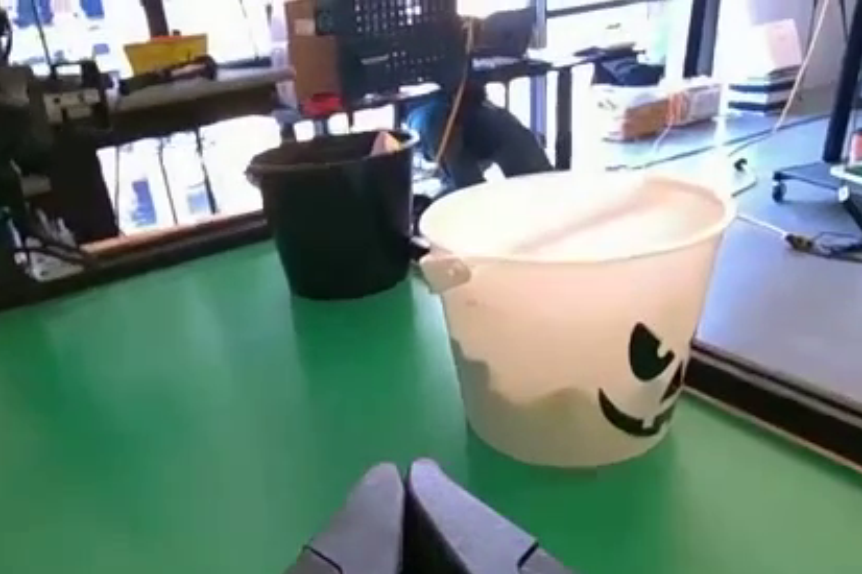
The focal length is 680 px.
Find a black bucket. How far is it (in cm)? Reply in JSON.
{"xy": [337, 188], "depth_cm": 52.9}
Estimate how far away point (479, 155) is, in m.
3.341
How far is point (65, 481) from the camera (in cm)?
38.3
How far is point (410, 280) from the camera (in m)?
0.601
